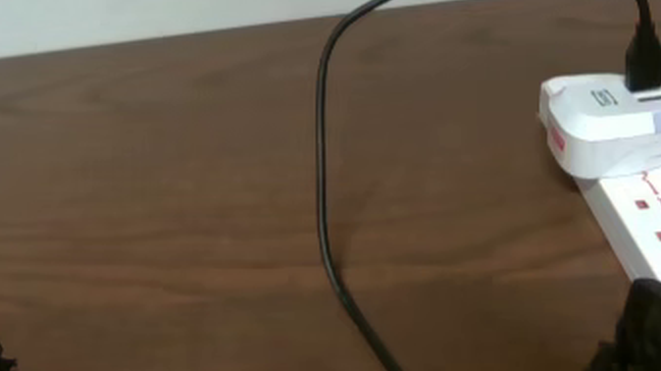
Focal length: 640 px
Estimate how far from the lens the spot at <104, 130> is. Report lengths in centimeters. 49.2 cm
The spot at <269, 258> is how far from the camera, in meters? 0.361 m
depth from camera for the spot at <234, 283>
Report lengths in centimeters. 34.8 cm
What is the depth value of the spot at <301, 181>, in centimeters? 41.2 cm
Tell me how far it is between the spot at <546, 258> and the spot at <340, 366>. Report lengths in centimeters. 12.0 cm
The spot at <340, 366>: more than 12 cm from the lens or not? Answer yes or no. yes
